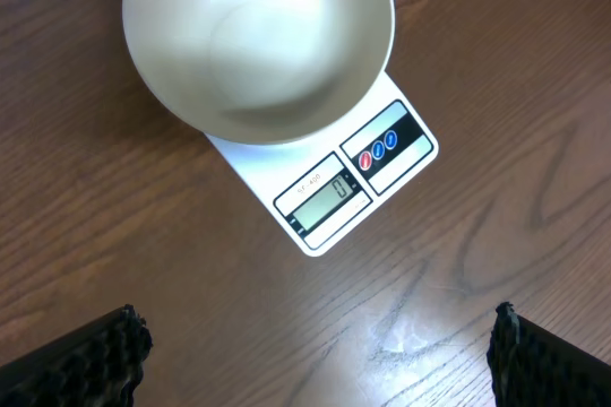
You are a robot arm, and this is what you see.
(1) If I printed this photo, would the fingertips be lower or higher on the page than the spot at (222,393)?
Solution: In the photo, the fingertips appear higher than the spot at (222,393).
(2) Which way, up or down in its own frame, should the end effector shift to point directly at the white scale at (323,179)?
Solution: Go down.
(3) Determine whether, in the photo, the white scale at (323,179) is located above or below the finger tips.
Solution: In the photo, the white scale at (323,179) is above the finger tips.
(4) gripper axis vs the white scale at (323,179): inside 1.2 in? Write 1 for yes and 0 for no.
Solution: 0
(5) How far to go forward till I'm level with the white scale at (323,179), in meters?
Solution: Close to 0.216 m.
